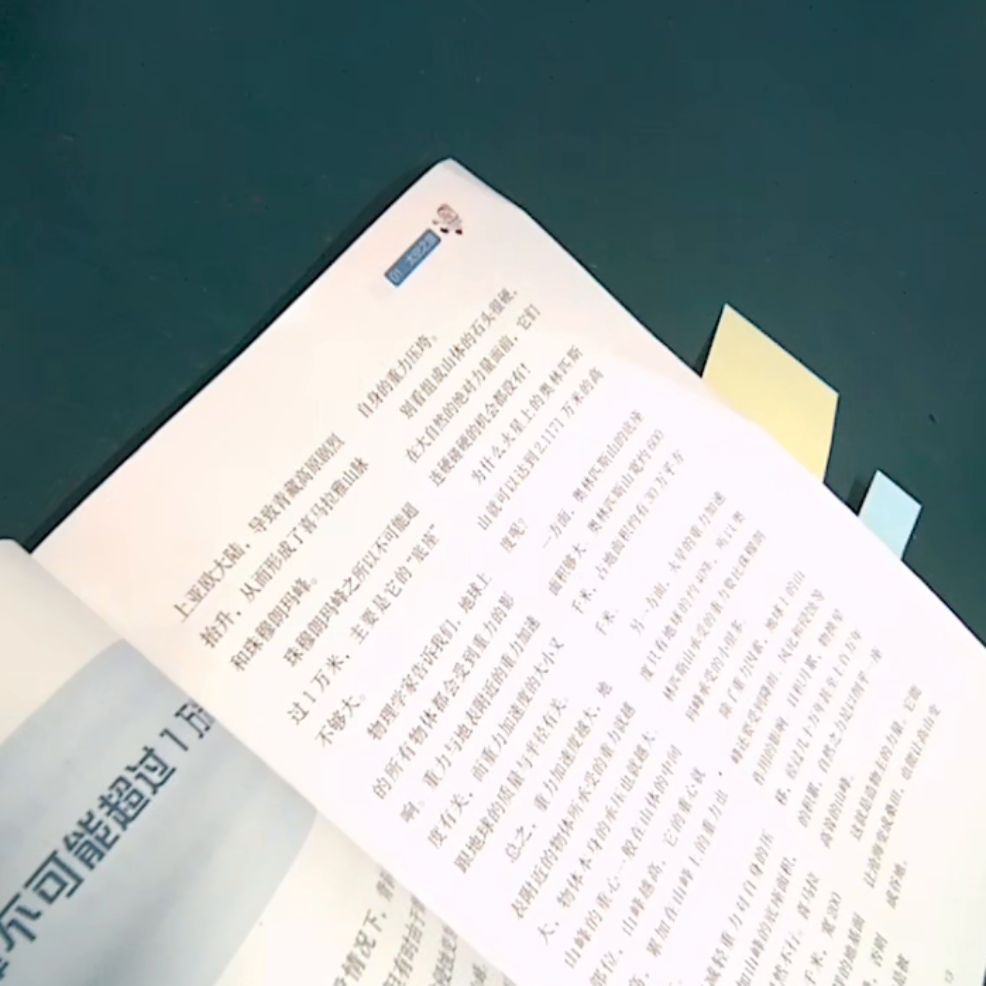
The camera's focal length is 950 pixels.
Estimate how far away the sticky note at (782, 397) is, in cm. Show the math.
Physical size ≈ 4.9 cm
Endpoints: (714, 340), (831, 439)
Size in the image = sqrt((831 - 714)^2 + (439 - 340)^2) = 153 px
Depth = focal length * physical size / size in the image = 950 * 4.9 / 153 = 30.4 cm
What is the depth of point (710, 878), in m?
0.233
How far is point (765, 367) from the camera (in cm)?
30.4
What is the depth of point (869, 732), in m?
0.270
